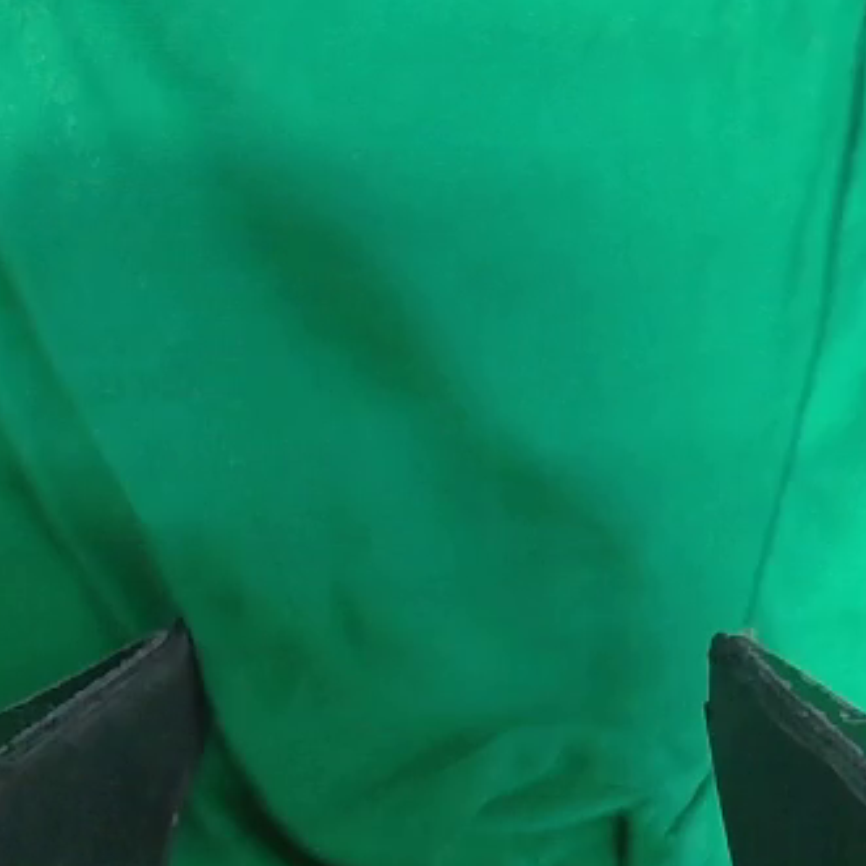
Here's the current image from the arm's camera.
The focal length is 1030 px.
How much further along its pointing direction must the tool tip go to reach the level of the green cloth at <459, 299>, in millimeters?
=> about 50 mm
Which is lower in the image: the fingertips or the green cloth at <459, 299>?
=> the fingertips
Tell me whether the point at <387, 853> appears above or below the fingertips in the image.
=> below
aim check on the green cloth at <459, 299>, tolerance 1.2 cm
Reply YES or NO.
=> NO
